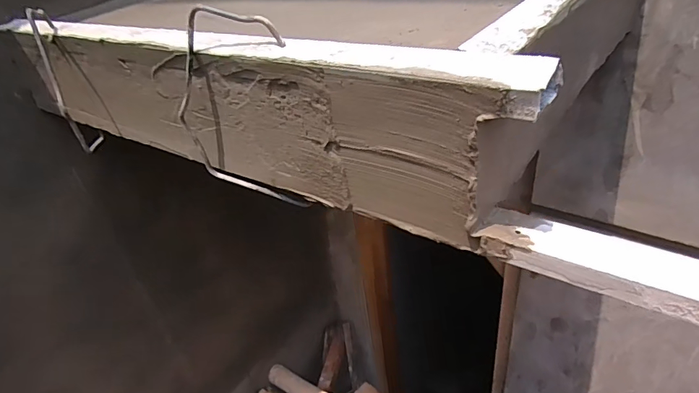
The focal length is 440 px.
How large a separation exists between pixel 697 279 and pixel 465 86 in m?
0.17

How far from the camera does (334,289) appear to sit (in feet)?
5.07

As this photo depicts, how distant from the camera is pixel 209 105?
41.7 cm

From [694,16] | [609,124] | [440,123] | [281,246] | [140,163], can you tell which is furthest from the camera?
[281,246]

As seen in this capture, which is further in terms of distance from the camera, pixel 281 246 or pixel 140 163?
pixel 281 246

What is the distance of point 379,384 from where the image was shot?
1634mm

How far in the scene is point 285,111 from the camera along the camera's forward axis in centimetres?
35.0

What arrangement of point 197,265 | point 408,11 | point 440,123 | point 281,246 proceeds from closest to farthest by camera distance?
point 440,123
point 408,11
point 197,265
point 281,246

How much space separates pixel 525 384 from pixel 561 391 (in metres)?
0.09

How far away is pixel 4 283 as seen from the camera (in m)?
0.79

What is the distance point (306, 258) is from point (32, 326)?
0.77m

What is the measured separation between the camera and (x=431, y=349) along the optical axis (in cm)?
262.5

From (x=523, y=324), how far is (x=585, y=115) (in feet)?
1.89

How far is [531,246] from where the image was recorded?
27.6cm

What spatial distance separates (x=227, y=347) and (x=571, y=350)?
921mm

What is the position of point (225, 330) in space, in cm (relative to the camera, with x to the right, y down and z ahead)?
(-35.7, 38.9, 126.1)

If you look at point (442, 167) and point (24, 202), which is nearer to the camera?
point (442, 167)

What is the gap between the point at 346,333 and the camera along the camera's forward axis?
1586 millimetres

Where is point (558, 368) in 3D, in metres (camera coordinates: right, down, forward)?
(0.518, 0.426, 1.054)

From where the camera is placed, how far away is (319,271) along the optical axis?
1.50m

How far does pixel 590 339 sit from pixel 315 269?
2.777 ft

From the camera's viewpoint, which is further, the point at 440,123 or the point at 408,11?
the point at 408,11

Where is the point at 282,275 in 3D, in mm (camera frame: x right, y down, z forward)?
(-212, 255, 1397)
